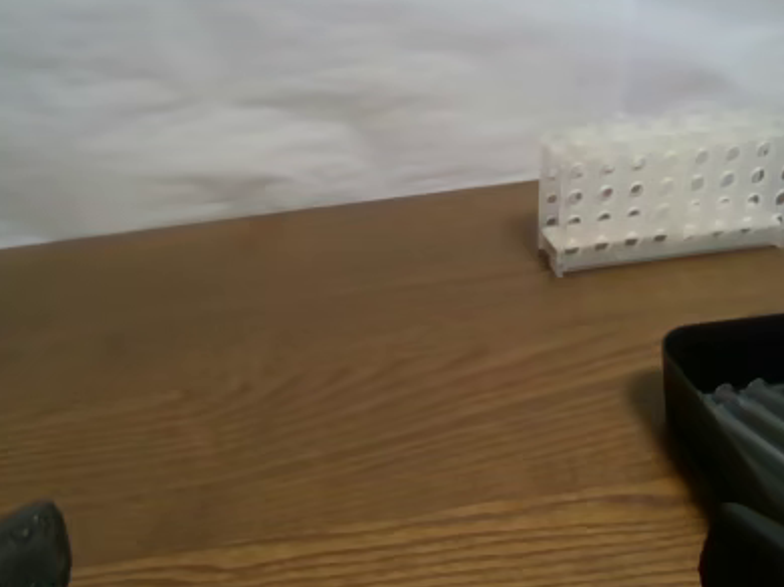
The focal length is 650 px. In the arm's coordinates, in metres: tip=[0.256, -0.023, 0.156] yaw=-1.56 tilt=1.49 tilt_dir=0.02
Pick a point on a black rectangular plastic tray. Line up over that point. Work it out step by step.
Black rectangular plastic tray: pixel (690, 417)
Spot straight below the gripper: below the picture
Error right in the picture ≈ 0.130 m
Error up in the picture ≈ 0.175 m
Picture right, in the arm's axes = (cos(yaw), sin(yaw)) = (cos(-1.56), sin(-1.56)) = (0.011, -1.000)
Picture up, in the arm's axes = (-sin(yaw), cos(yaw)) = (1.000, 0.011)
Move = error right * picture right + error up * picture up = 0.130 * (0.011, -1.000) + 0.175 * (1.000, 0.011) = (0.176, -0.128) m
Target = tip + move = (0.256, -0.023) + (0.176, -0.128) = (0.432, -0.151) m
Distance to move = sqrt(0.176^2 + (-0.128)^2) = 0.218 m
Lined up before moving (within 0.02 m)? 0.218 >= 0.02, so no
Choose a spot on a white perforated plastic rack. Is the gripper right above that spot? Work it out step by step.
White perforated plastic rack: pixel (674, 196)
Spot straight below the gripper: below the picture
Error right in the picture ≈ 0.187 m
Error up in the picture ≈ 0.369 m
Picture right, in the arm's axes = (cos(yaw), sin(yaw)) = (cos(-1.56), sin(-1.56)) = (0.011, -1.000)
Picture up, in the arm's axes = (-sin(yaw), cos(yaw)) = (1.000, 0.011)
Move = error right * picture right + error up * picture up = 0.187 * (0.011, -1.000) + 0.369 * (1.000, 0.011) = (0.371, -0.183) m
Target = tip + move = (0.256, -0.023) + (0.371, -0.183) = (0.627, -0.206) m
Distance to move = sqrt(0.371^2 + (-0.183)^2) = 0.414 m
Lined up (within 0.02 m)? 0.414 >= 0.02, so no
